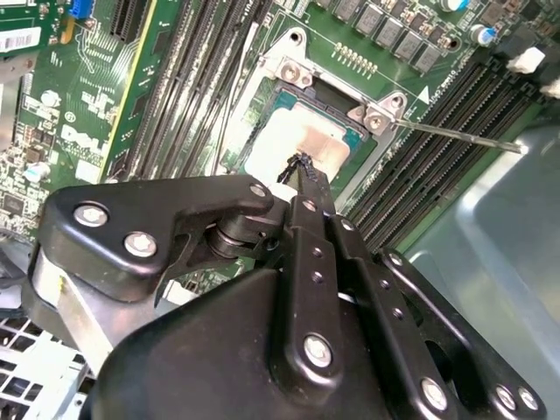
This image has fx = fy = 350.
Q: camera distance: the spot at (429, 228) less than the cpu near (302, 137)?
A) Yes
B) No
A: B) No
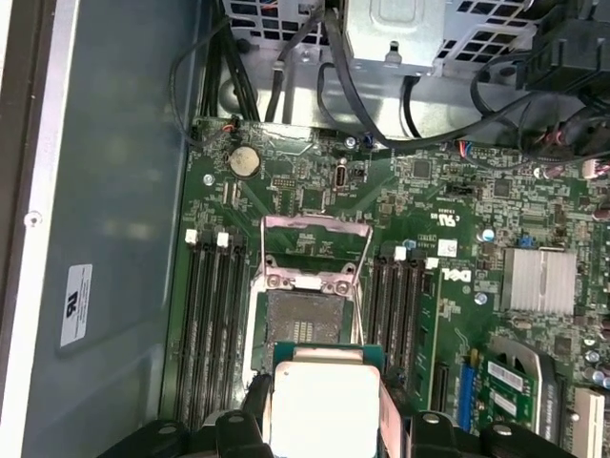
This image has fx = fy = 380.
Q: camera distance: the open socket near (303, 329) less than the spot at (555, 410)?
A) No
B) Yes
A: A) No
